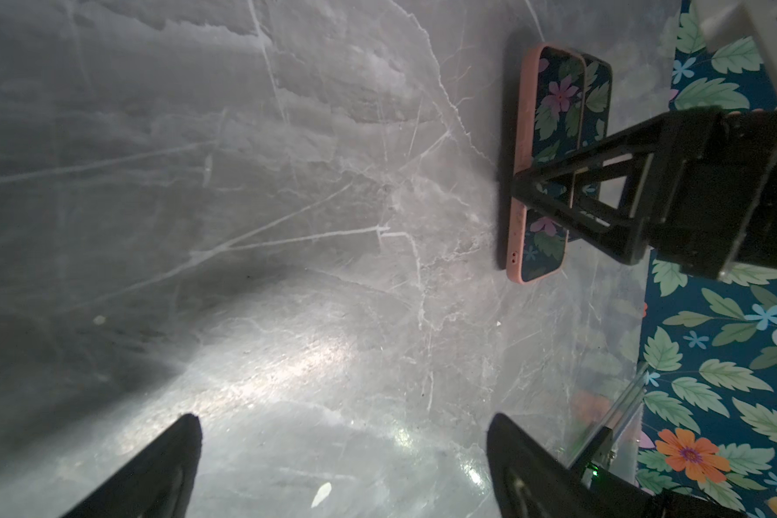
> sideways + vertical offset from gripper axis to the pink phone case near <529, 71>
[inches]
The gripper should go 4.8 inches right and 4.2 inches up.
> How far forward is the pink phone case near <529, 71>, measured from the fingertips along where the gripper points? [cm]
Looks like 15.6 centimetres.
